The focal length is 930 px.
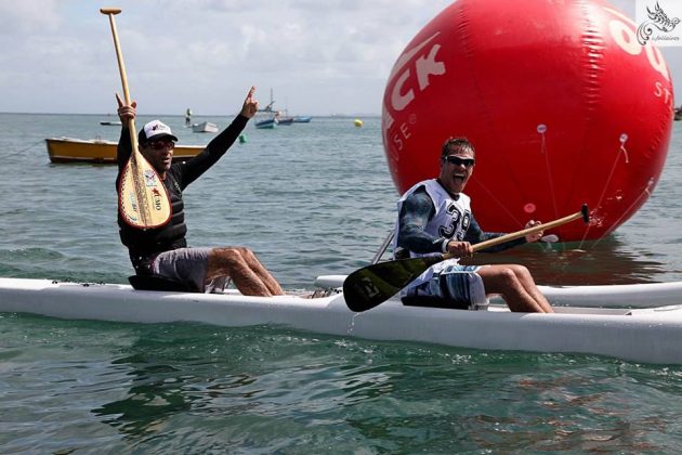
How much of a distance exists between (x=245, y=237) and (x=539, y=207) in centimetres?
516

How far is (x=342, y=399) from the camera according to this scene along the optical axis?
5312 millimetres

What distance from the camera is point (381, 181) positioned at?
24281mm

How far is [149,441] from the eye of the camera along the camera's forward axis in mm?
4715

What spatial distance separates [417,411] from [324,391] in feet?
2.10

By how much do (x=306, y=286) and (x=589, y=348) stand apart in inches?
149

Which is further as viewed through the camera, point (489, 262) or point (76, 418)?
point (489, 262)

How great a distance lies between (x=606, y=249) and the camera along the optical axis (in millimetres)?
11039

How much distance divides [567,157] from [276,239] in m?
4.95

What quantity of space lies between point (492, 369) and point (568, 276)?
12.9 ft

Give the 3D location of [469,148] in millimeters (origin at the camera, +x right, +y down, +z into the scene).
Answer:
(790, -483, 5746)

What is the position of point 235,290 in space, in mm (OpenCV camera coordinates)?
(-857, 514, 7578)

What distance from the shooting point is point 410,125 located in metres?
9.41

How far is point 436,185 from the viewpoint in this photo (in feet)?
19.3

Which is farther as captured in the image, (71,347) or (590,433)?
(71,347)

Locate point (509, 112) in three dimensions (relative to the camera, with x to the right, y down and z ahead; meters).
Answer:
(1.59, -1.09, 8.82)

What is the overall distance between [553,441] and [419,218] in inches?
66.7

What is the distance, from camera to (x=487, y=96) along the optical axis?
8859 millimetres

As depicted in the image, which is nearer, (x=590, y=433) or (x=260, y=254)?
(x=590, y=433)

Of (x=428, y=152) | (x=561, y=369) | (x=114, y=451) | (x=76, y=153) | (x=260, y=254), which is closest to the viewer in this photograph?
(x=114, y=451)

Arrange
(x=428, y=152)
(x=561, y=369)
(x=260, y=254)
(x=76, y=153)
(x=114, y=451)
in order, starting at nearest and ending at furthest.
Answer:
(x=114, y=451) → (x=561, y=369) → (x=428, y=152) → (x=260, y=254) → (x=76, y=153)

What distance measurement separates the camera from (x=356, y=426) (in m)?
4.88

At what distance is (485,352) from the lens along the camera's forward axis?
6090 mm
